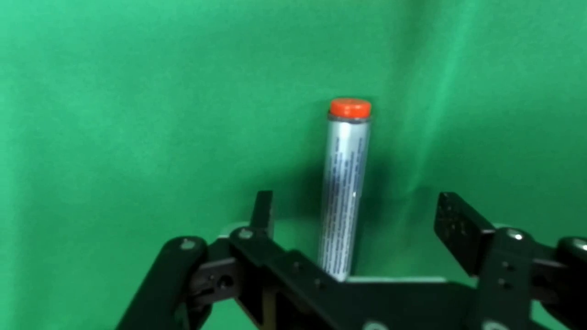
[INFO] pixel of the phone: not in frame
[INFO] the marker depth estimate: 14.7 cm
